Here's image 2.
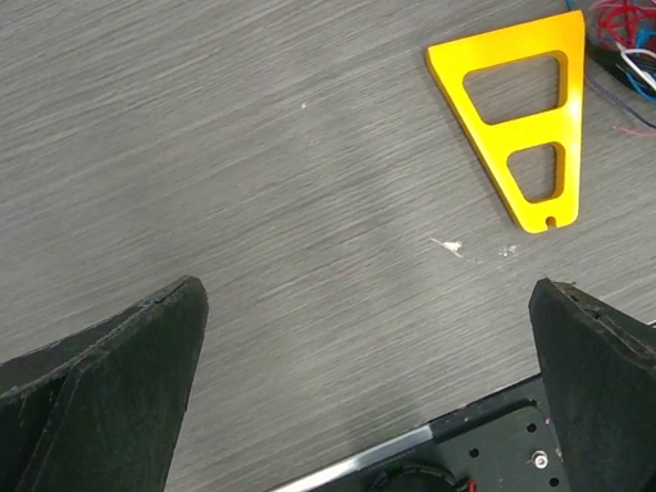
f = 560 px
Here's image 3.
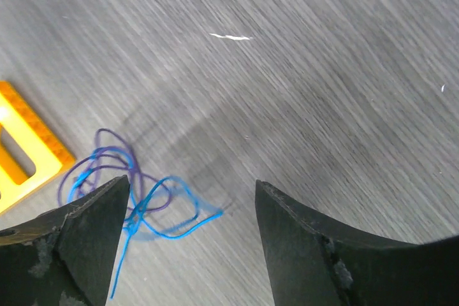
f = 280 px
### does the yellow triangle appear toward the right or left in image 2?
Right.

